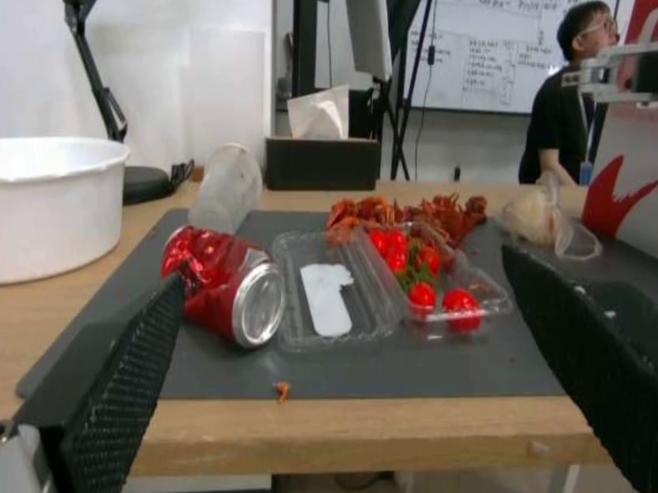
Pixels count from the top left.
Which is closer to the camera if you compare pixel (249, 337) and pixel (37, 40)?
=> Pixel (249, 337).
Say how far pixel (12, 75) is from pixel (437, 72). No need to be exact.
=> 95 inches.
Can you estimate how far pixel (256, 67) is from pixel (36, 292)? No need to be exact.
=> 20 inches.
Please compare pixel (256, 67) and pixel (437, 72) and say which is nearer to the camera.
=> Pixel (256, 67).
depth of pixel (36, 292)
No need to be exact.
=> 15 inches.
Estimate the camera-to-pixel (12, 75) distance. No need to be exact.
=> 30 inches.
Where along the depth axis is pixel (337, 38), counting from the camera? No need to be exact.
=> 104 inches.
